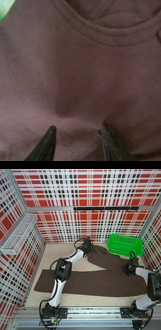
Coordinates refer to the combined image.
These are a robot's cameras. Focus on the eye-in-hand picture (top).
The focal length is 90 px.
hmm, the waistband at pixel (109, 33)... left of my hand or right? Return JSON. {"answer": "right"}
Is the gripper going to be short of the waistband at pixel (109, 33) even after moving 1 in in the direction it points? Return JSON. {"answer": true}
